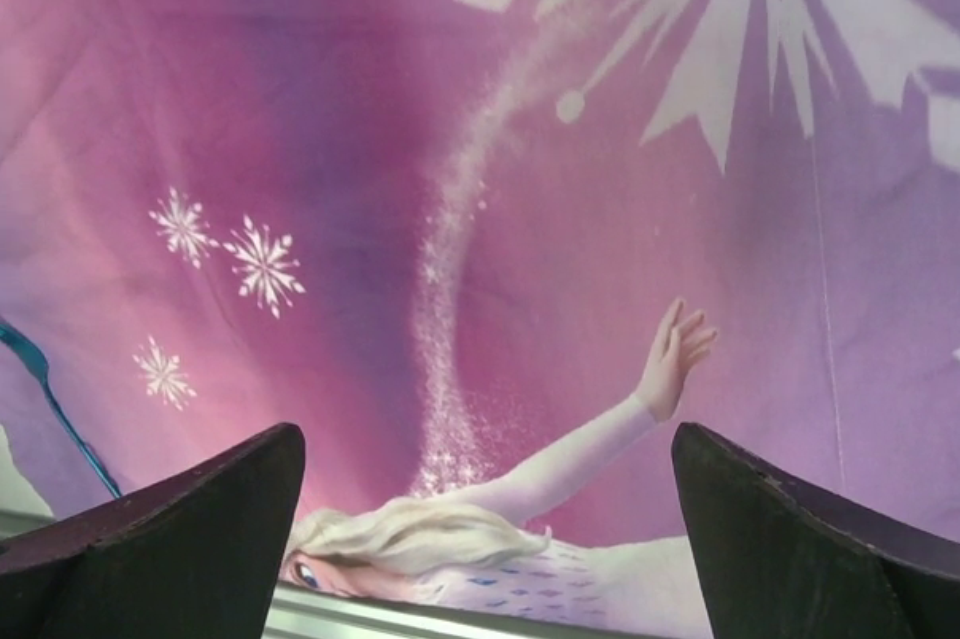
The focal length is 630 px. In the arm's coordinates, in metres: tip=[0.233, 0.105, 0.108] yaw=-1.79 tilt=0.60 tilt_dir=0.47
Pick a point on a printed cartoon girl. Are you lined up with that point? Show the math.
Printed cartoon girl: at (455, 549)
Where the gripper would land if lowered vertically: (590, 308)
Offset right in the picture ~ -0.060 m
Offset up in the picture ~ -0.139 m
Picture right, in the arm's axes = (cos(yaw), sin(yaw)) = (cos(-1.79), sin(-1.79)) = (-0.217, -0.976)
Picture up, in the arm's axes = (-sin(yaw), cos(yaw)) = (0.976, -0.217)
Move = offset right * picture right + offset up * picture up = -0.060 * (-0.217, -0.976) + (-0.139) * (0.976, -0.217) = (-0.123, 0.089) m
New position = tip + move = (0.233, 0.105) + (-0.123, 0.089) = (0.110, 0.194) m
Length of the move = sqrt((-0.123)**2 + 0.089**2) = 0.152 m
Lined up (within 0.02 m)? 0.152 >= 0.02, so no
